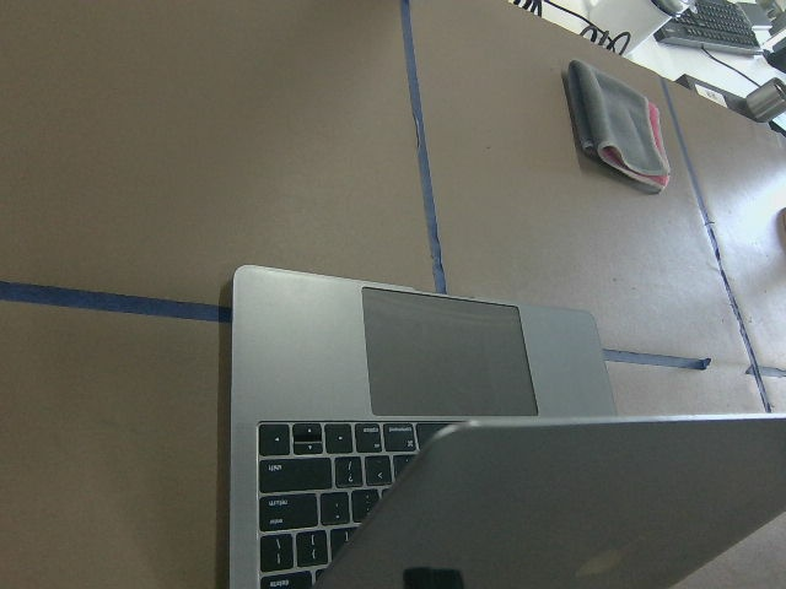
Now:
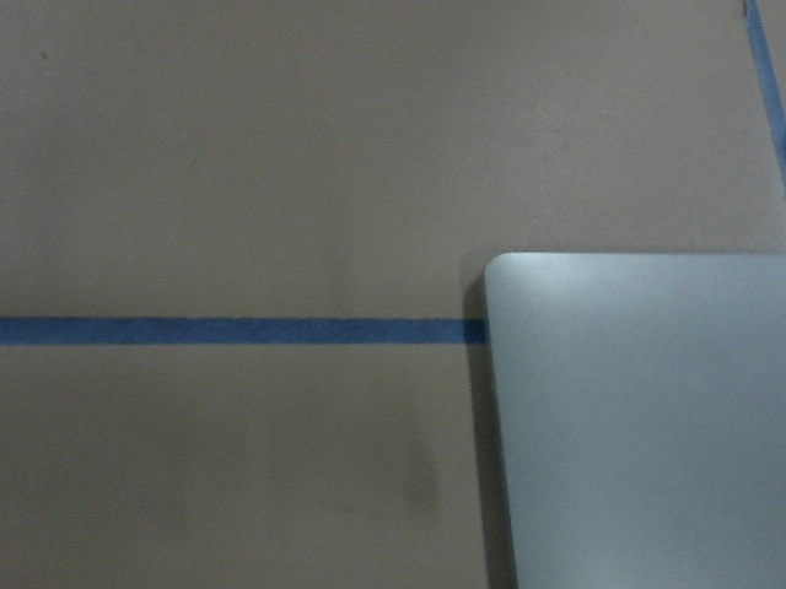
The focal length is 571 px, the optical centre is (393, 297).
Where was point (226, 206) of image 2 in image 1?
[46, 209]
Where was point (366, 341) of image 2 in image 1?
[145, 312]
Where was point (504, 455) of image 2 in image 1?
[235, 390]
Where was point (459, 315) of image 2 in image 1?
[216, 303]
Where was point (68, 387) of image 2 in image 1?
out of view
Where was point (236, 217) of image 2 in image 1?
[53, 218]
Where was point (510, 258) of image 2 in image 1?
[249, 267]
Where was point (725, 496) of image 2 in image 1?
[376, 425]
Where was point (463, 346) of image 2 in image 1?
[216, 323]
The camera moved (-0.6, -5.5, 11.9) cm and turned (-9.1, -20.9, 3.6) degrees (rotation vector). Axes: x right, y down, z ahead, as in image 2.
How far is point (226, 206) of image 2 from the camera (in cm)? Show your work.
Same point in image 1: (46, 209)
Lens distortion: small
With the camera's turn undone = (46, 209) rotated by (9.1, 20.9, -3.6) degrees = (275, 145)
Parallax in y = 145 - 206 = -61 px
Pixels from centre = 145 - 297 = -152 px
Depth = (focal length * move down - pixels from centre * move ahead) / parallax = (571 * (-5.5) - (-152) * 11.9) / (-61) = (-3140.5 - (-1808.8)) / (-61) = -1331.7 / (-61) = 21.8 cm
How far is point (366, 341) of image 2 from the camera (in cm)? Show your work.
Same point in image 1: (145, 312)
Lens distortion: small
With the camera's turn undone = (145, 312) rotated by (9.1, 20.9, -3.6) degrees = (365, 231)
Parallax in y = 231 - 341 = -110 px
Pixels from centre = 231 - 297 = -66 px
Depth = (focal length * move down - pixels from centre * move ahead) / parallax = (571 * (-5.5) - (-66) * 11.9) / (-110) = (-3140.5 - (-785.4)) / (-110) = -2355.1 / (-110) = 21.4 cm
